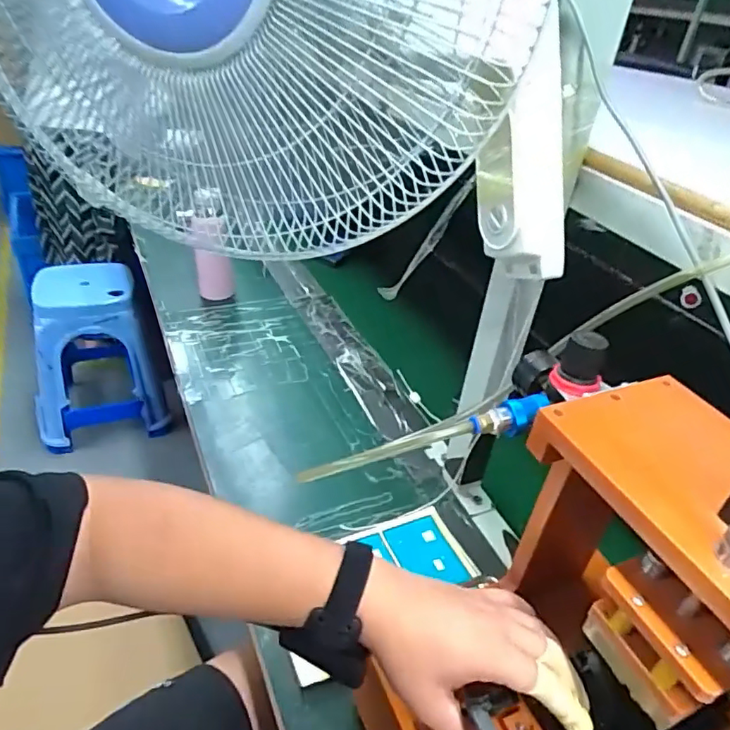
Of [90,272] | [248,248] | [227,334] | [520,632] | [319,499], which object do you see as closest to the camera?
[520,632]

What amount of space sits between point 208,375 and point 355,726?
23.99 inches

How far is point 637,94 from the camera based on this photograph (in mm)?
965

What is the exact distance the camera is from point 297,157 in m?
0.36

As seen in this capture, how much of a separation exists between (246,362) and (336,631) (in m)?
0.67

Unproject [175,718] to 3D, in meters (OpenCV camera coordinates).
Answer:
(-0.203, 0.378, 0.597)

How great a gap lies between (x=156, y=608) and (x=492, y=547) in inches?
18.06

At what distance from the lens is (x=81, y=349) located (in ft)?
6.57

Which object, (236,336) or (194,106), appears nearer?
(194,106)

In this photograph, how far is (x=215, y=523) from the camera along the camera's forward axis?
41.9 cm

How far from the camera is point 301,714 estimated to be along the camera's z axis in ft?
1.75

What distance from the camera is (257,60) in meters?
0.33

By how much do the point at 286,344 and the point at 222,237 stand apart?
60.0 cm

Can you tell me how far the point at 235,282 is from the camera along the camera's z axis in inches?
51.04

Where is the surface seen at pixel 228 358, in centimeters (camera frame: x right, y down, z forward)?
(-24.3, -1.2, 99.6)

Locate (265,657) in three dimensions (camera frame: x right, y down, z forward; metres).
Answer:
(-0.101, 0.297, 0.568)

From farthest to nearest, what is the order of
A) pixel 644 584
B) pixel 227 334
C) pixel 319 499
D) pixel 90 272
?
pixel 90 272 → pixel 227 334 → pixel 319 499 → pixel 644 584

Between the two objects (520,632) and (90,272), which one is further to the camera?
(90,272)

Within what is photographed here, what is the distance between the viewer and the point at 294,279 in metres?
1.24

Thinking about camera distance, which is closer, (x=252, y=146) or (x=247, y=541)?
(x=252, y=146)

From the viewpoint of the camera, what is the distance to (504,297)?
60.2 cm

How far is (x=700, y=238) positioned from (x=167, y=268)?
3.653 ft

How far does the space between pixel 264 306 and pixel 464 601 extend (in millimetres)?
853
